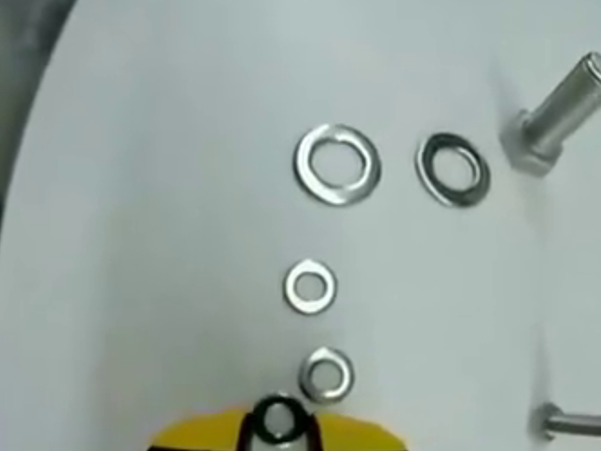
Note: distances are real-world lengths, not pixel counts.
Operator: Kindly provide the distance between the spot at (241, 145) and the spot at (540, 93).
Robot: Roughly 17.2cm in a straight line.
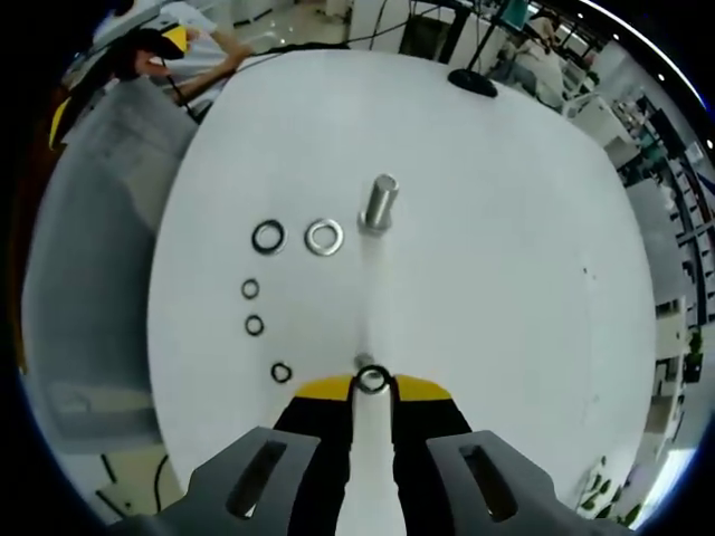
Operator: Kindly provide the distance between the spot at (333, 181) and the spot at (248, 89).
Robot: Roughly 26.0cm in a straight line.
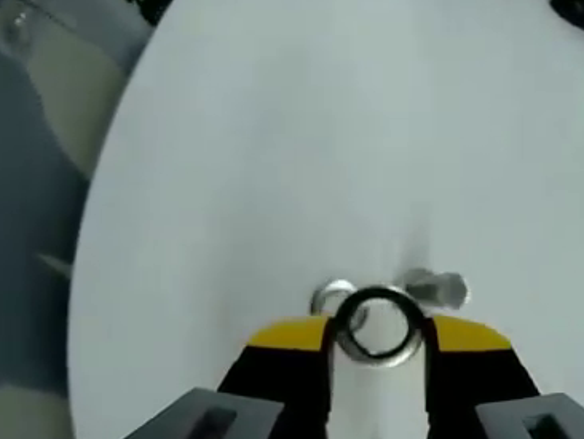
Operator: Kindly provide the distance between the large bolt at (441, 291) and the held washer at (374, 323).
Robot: Roughly 7.2cm in a straight line.
